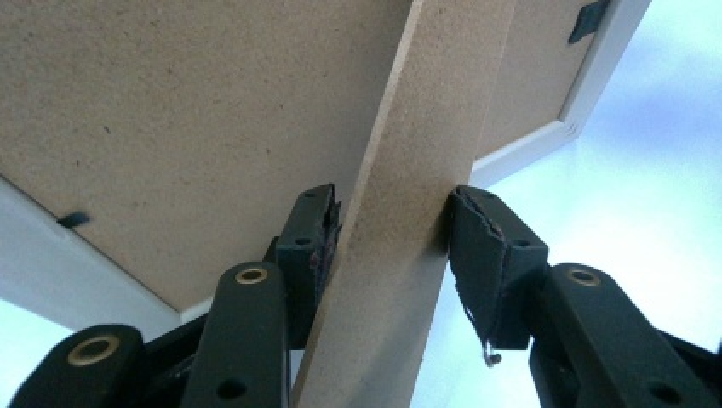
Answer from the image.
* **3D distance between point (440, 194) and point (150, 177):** 10 centimetres
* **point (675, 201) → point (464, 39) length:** 19 centimetres
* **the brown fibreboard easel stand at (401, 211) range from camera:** 8 centimetres
